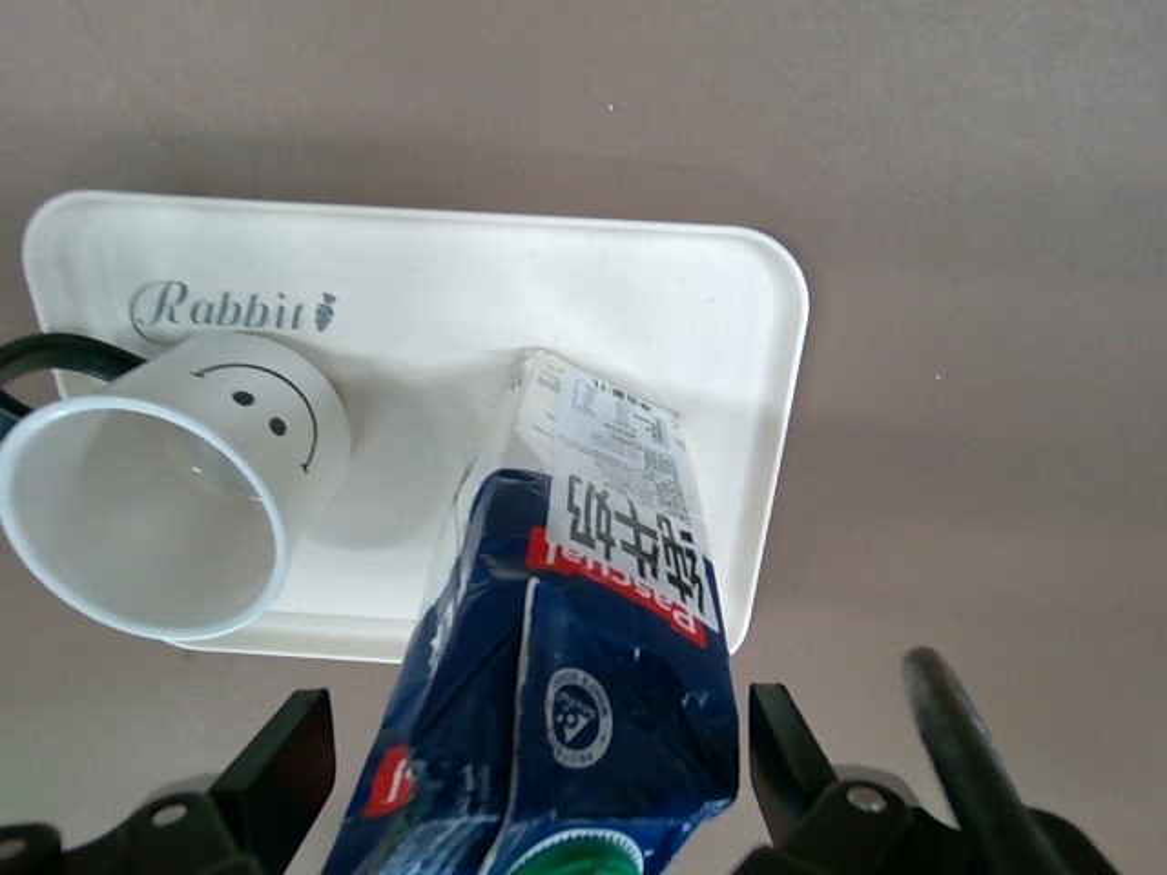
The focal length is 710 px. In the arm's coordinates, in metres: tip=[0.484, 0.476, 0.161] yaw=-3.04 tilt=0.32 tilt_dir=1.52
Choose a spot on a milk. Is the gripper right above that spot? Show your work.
Milk: at (575, 658)
Spot straight below the gripper: (577, 424)
Gap right in the image ≈ 0.009 m
Gap up in the image ≈ 0.023 m (measured parallel to the ground, though from here the point appears below the landing spot)
Image right, in the arm's axes = (cos(yaw), sin(yaw)) = (cos(-3.04), sin(-3.04)) = (-0.995, -0.101)
Image up, in the arm's axes = (-sin(yaw), cos(yaw)) = (0.101, -0.995)
Move = gap right · image right + gap up · image up = 0.009 · (-0.995, -0.101) + 0.023 · (0.101, -0.995) = (-0.007, -0.024) m
New position = tip + move = (0.484, 0.476) + (-0.007, -0.024) = (0.477, 0.452) m
Distance to move = √((-0.007)² + (-0.024)²) = 0.025 m
Lined up (within 0.02 m)? 0.025 ≥ 0.02, so no
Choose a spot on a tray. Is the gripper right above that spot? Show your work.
Tray: at (549, 274)
Spot straight below the gripper: (577, 424)
Gap right in the image ≈ -0.009 m
Gap up in the image ≈ 0.066 m
Image right, in the arm's axes = (cos(yaw), sin(yaw)) = (cos(-3.04), sin(-3.04)) = (-0.995, -0.101)
Image up, in the arm's axes = (-sin(yaw), cos(yaw)) = (0.101, -0.995)
Move = gap right · image right + gap up · image up = -0.009 · (-0.995, -0.101) + 0.066 · (0.101, -0.995) = (0.016, -0.065) m
New position = tip + move = (0.484, 0.476) + (0.016, -0.065) = (0.500, 0.411) m
Distance to move = √(0.016² + (-0.065)²) = 0.067 m
Lined up (within 0.02 m)? 0.067 ≥ 0.02, so no
